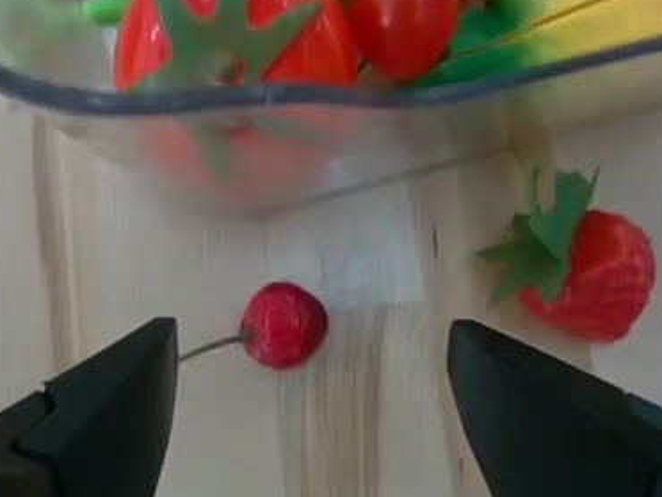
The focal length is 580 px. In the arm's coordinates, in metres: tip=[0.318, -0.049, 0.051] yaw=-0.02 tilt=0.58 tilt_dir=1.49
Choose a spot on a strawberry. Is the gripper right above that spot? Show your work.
Strawberry: pixel (586, 273)
Where the gripper would land: (295, 353)
Error right in the picture ~ 0.068 m
Error up in the picture ~ 0.017 m
Picture right, in the arm's axes = (cos(yaw), sin(yaw)) = (cos(-0.02), sin(-0.02)) = (1.000, -0.020)
Picture up, in the arm's axes = (-sin(yaw), cos(yaw)) = (0.020, 1.000)
Move = error right * picture right + error up * picture up = 0.068 * (1.000, -0.020) + 0.017 * (0.020, 1.000) = (0.068, 0.016) m
Goal = tip + move = (0.318, -0.049) + (0.068, 0.016) = (0.386, -0.033) m
Length of the move = sqrt(0.068**2 + 0.016**2) = 0.070 m
Lined up (within 0.02 m)? 0.070 >= 0.02, so no
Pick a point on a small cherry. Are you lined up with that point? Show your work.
Small cherry: pixel (285, 325)
Where the gripper would land: (295, 353)
Error right in the picture ~ -0.003 m
Error up in the picture ~ 0.007 m
Picture right, in the arm's axes = (cos(yaw), sin(yaw)) = (cos(-0.02), sin(-0.02)) = (1.000, -0.020)
Picture up, in the arm's axes = (-sin(yaw), cos(yaw)) = (0.020, 1.000)
Move = error right * picture right + error up * picture up = -0.003 * (1.000, -0.020) + 0.007 * (0.020, 1.000) = (-0.003, 0.007) m
Goal = tip + move = (0.318, -0.049) + (-0.003, 0.007) = (0.315, -0.042) m
Length of the move = sqrt((-0.003)**2 + 0.007**2) = 0.008 m
Lined up (within 0.02 m)? 0.008 < 0.02, so yes
